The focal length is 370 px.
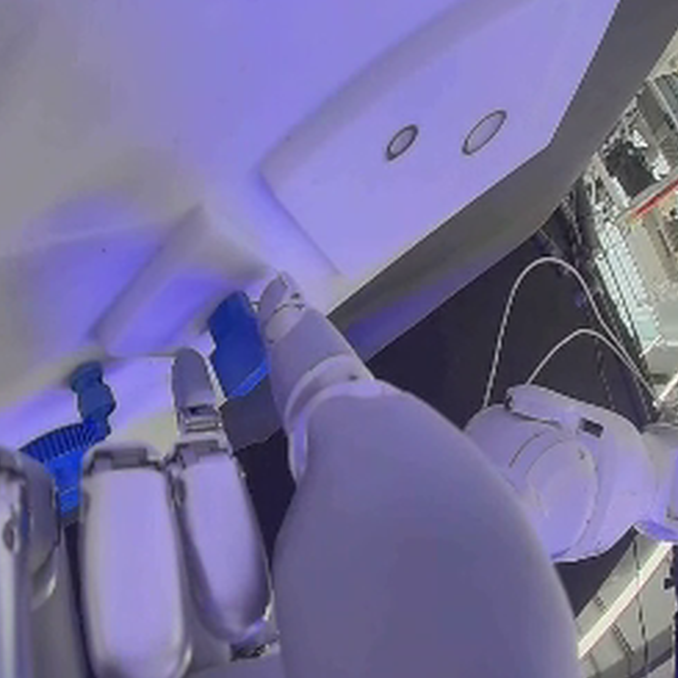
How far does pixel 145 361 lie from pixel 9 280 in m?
0.082

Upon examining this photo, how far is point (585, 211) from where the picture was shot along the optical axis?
58.9cm

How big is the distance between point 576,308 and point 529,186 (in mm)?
463

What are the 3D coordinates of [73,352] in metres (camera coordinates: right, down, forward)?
(-0.087, 0.000, 0.103)

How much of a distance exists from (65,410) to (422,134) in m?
0.160

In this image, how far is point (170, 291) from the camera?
11.0cm

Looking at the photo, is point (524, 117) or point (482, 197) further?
point (482, 197)

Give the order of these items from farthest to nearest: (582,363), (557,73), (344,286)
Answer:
(582,363), (344,286), (557,73)

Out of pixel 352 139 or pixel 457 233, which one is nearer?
pixel 352 139

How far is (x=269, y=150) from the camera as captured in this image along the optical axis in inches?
3.90

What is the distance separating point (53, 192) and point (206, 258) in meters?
0.054

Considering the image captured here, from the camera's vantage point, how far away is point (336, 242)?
0.520 ft

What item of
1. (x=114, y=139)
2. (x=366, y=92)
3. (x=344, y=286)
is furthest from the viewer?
(x=344, y=286)

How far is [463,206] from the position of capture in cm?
22.9

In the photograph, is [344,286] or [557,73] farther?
[344,286]

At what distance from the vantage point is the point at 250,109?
0.275 feet

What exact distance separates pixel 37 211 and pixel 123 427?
0.482 ft

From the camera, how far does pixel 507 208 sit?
0.329 metres

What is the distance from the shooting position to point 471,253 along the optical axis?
400 millimetres

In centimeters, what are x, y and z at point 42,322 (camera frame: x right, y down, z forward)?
(-8.1, -0.8, 8.3)

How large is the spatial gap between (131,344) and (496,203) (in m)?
0.279

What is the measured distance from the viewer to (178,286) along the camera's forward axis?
0.110 m

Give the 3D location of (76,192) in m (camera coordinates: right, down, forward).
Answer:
(-0.053, -0.027, 0.065)
